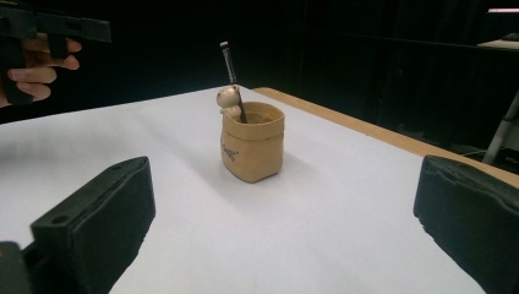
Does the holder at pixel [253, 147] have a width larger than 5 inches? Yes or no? no
